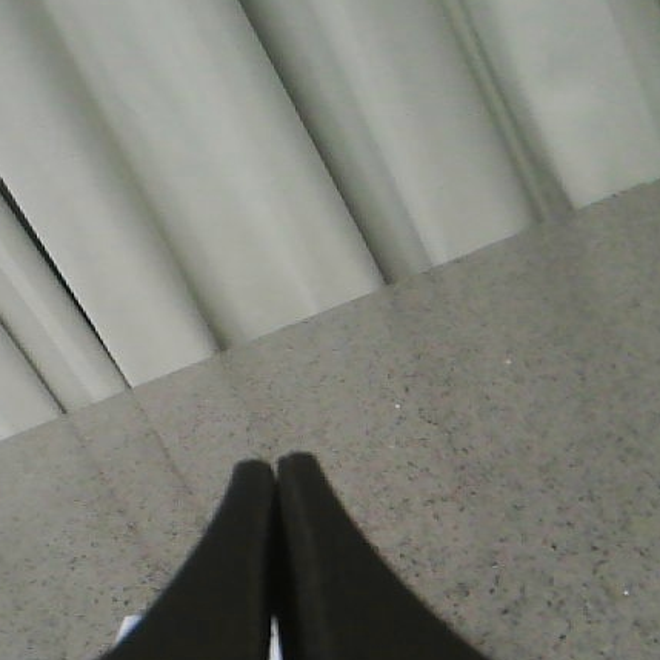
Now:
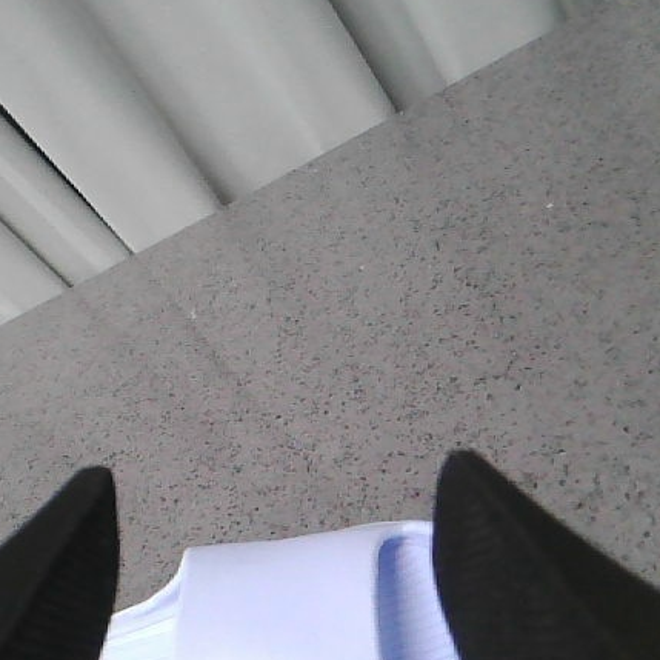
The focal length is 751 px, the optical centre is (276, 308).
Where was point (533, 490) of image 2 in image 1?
[464, 597]
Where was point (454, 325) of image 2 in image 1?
[412, 455]
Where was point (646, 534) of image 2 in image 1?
[562, 637]
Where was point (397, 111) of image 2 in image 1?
[387, 283]
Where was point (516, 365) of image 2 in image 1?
[462, 490]
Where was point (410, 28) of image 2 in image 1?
[403, 214]
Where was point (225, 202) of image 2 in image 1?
[223, 348]
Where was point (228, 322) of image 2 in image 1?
[207, 446]
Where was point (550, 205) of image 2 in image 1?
[508, 361]
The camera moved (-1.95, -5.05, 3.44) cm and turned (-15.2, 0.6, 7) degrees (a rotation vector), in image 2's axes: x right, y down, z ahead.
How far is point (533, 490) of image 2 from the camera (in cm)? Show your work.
Match in image 1: (464, 597)
Lens distortion: small
Corrected for the turn = (464, 597) rotated by (15.2, -0.6, -7) degrees = (465, 362)
Shift in y = 362 - 490 = -128 px
Pixels from centre = 362 - 308 = 54 px
Depth = (focal length * move down - pixels from centre * move ahead) / shift = (751 * (-5.05) - 54 * 3.44) / (-128) = (-3792.55 - 185.76) / (-128) = -3978.31 / (-128) = 31.1 cm
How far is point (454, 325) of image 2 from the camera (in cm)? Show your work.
Match in image 1: (412, 455)
Lens distortion: small
Corrected for the turn = (412, 455) rotated by (15.2, -0.6, -7) degrees = (407, 237)
Shift in y = 237 - 325 = -88 px
Pixels from centre = 237 - 308 = -71 px
Depth = (focal length * move down - pixels from centre * move ahead) / shift = (751 * (-5.05) - (-71) * 3.44) / (-88) = (-3792.55 - (-244.24)) / (-88) = -3548.31 / (-88) = 40.3 cm
